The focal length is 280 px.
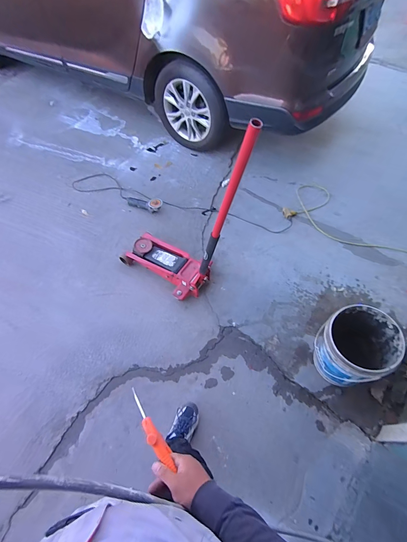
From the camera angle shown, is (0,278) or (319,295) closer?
(319,295)

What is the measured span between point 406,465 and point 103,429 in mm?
1341

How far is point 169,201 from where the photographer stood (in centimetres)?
210.6

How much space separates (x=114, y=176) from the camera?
2314mm

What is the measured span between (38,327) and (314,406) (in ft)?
5.004

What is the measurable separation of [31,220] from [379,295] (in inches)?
94.18

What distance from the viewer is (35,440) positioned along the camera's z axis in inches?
50.79

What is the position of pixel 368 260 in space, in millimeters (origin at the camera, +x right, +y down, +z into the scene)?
(1069, -66, 1778)

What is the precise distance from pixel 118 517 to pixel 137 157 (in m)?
2.486

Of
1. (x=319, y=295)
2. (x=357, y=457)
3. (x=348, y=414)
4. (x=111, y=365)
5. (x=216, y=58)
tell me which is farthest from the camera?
(x=216, y=58)

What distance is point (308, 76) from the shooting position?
5.747ft

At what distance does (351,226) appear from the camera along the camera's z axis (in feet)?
6.628

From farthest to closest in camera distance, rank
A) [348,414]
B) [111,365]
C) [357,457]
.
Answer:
[111,365]
[348,414]
[357,457]

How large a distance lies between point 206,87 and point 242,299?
1.522 meters

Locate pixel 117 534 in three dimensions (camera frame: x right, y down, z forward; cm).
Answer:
(-9.4, 29.0, 29.6)

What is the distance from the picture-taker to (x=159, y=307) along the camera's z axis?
1640mm

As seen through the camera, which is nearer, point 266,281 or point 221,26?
point 266,281

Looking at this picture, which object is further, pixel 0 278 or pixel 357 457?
pixel 0 278

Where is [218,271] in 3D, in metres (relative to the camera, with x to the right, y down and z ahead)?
(0.093, 0.005, 1.731)

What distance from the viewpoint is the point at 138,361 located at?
148.6cm

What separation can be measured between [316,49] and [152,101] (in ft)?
4.321

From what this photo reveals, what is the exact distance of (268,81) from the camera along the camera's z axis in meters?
1.829

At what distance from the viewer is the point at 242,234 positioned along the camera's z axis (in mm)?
1871
